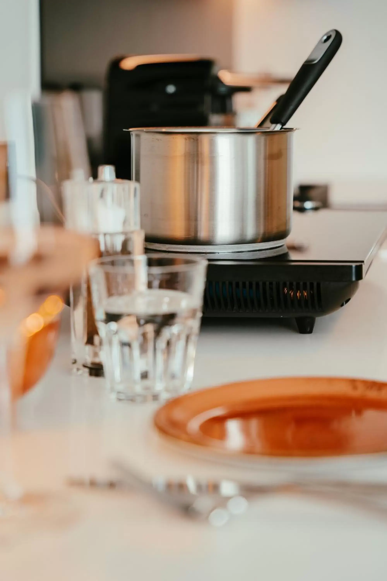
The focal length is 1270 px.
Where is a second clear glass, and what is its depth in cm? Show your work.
Position in the image: (148, 322)
Endpoints: (147, 399), (148, 255)
Span in the image = √((148 − 147)² + (399 − 255)²) = 144 px
Physical span ≈ 9.8 cm
Depth = focal length × physical span ÷ span in the image = 1270 × 9.8 ÷ 144 = 86.4 cm
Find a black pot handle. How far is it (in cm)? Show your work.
Position in the image: (306, 78)
Endpoints: (272, 128), (337, 30)
Span in the image = √((337 − 272)² + (128 − 30)²) = 118 px
Physical span ≈ 10.3 cm
Depth = focal length × physical span ÷ span in the image = 1270 × 10.3 ÷ 118 = 110.9 cm
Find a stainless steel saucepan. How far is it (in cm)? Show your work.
Position in the image: (223, 174)
Endpoints: (147, 239), (340, 43)
Span in the image = √((340 − 147)² + (239 − 43)²) = 275 px
Physical span ≈ 22.5 cm
Depth = focal length × physical span ÷ span in the image = 1270 × 22.5 ÷ 275 = 103.9 cm
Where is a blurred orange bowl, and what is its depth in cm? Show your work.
Position in the image: (35, 345)
Endpoints: (14, 397), (56, 296)
Span in the image = √((56 − 14)² + (397 − 296)²) = 109 px
Physical span ≈ 7.0 cm
Depth = focal length × physical span ÷ span in the image = 1270 × 7.0 ÷ 109 = 81.6 cm
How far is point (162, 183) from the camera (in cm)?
104.0
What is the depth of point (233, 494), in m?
0.710
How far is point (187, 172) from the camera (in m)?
1.030
